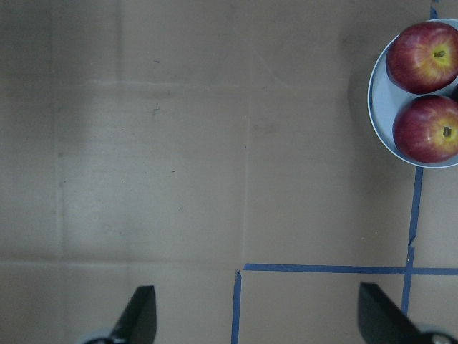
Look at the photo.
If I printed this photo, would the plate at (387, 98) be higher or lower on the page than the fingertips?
In the photo, the plate at (387, 98) appears higher than the fingertips.
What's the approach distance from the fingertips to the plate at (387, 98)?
About 276 millimetres along the axis.
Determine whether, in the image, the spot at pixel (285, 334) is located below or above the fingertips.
In the image, the spot at pixel (285, 334) is below the fingertips.
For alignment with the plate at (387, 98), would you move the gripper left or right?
The answer is right.
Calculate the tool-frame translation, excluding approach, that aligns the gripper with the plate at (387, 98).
The gripper should go 188 millimetres right and 127 millimetres up.
